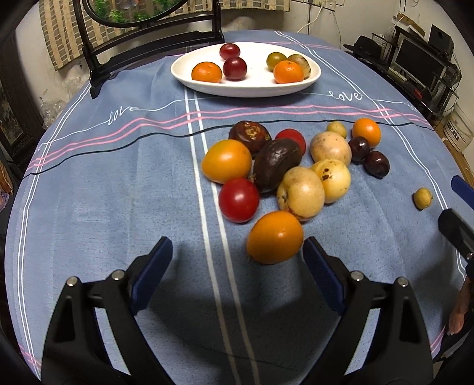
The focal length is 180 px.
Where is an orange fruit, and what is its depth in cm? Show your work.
Position in the image: (275, 237)
Edges: (250, 257), (298, 221)
Apparent size = √((298 - 250)² + (257 - 221)²) = 60 px
Physical size ≈ 3.8 cm
Distance from the camera = focal length · physical size / apparent size = 180 · 3.8 / 60 = 11.4 cm
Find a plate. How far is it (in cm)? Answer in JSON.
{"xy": [246, 89], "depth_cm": 19.1}
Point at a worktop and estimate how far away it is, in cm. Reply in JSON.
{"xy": [104, 192], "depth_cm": 15.4}
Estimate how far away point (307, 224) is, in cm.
13.7
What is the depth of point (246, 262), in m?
0.122
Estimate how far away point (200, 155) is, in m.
0.179
